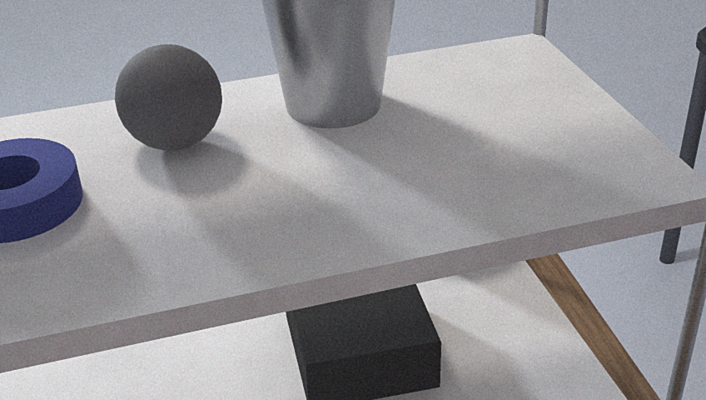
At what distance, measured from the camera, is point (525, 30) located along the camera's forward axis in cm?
266.1

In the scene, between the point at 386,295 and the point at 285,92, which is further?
the point at 386,295

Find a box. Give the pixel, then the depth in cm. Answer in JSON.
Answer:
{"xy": [366, 346], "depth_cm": 59.1}

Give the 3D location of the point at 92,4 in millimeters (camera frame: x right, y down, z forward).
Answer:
(-805, -604, 2909)

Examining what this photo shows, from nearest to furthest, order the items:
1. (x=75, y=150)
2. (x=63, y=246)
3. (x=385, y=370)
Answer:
(x=63, y=246)
(x=75, y=150)
(x=385, y=370)

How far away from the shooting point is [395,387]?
0.607 m

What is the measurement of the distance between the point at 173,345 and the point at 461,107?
268mm

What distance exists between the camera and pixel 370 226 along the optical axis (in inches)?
17.81

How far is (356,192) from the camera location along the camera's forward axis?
47.6 cm

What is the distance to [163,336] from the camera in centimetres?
41.3

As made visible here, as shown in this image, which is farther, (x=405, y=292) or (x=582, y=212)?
(x=405, y=292)

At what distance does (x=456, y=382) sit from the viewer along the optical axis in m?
0.620

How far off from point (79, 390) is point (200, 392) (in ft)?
0.266

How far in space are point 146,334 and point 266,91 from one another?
0.678 feet

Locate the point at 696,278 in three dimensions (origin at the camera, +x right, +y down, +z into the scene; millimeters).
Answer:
(180, 41, 494)

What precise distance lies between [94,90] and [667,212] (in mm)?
2156

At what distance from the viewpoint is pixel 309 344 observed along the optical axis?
59.4 cm

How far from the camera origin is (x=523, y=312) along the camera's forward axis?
67.5 cm
